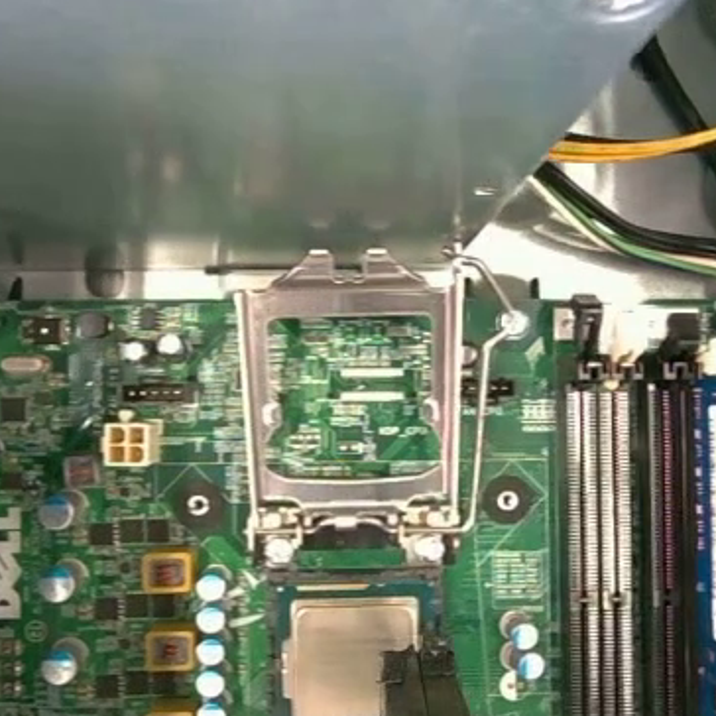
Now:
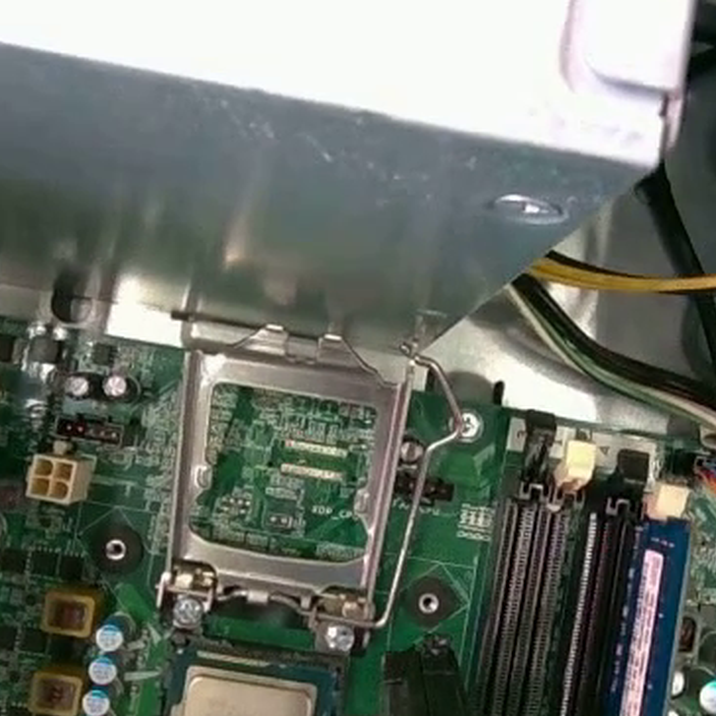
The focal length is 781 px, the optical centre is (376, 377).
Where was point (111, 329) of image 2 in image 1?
[149, 295]
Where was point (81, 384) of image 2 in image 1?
[136, 348]
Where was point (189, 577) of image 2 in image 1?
[276, 516]
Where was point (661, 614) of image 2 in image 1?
out of view
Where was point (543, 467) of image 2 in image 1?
[597, 345]
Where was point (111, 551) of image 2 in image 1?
[193, 508]
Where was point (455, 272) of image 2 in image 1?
[524, 119]
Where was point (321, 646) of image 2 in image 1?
[413, 559]
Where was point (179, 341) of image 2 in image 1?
[220, 293]
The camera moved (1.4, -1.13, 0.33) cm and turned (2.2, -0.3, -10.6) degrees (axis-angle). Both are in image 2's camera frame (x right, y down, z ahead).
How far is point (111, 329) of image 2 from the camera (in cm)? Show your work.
Same point in image 1: (149, 295)
Lens distortion: small
Corrected for the turn = (149, 295) rotated by (-2.2, 0.3, 10.6) degrees = (170, 285)
Parallax in x = 170 - 111 = 59 px
Pixels from centre = 170 - 376 = -206 px
Depth = (focal length * move right - pixels from centre * move ahead) / parallax = (781 * 1.4 - (-206) * 0.33) / 59 = (1093.4 - (-67.98)) / 59 = 1161.38 / 59 = 19.7 cm
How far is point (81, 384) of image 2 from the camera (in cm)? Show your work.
Same point in image 1: (136, 348)
Lens distortion: small
Corrected for the turn = (136, 348) rotated by (-2.2, 0.3, 10.6) degrees = (147, 335)
Parallax in x = 147 - 81 = 66 px
Pixels from centre = 147 - 376 = -229 px
Depth = (focal length * move right - pixels from centre * move ahead) / parallax = (781 * 1.4 - (-229) * 0.33) / 66 = (1093.4 - (-75.57)) / 66 = 1168.97 / 66 = 17.7 cm
